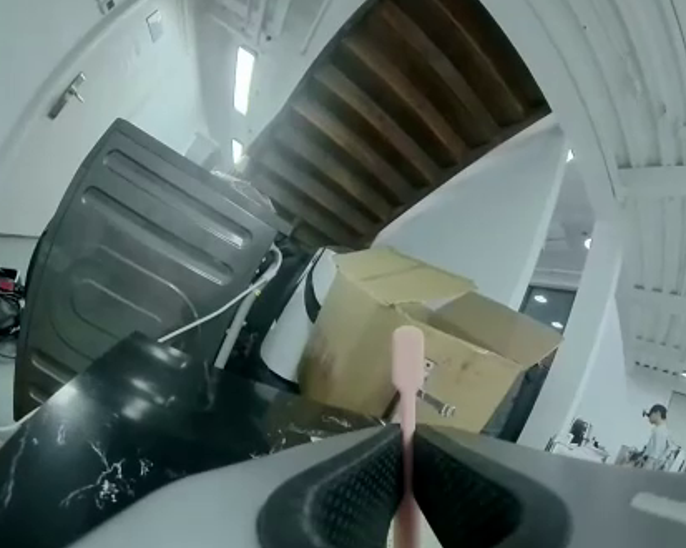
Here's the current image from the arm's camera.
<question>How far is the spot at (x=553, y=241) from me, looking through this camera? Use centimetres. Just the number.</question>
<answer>448.9</answer>
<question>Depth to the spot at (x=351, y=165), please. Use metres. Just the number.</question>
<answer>1.981</answer>
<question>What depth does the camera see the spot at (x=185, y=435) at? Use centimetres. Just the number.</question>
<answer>20.6</answer>
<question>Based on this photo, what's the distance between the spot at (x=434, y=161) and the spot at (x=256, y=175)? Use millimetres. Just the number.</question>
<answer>1455</answer>
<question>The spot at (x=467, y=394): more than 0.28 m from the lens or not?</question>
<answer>Yes</answer>
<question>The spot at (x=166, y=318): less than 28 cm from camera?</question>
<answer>No</answer>
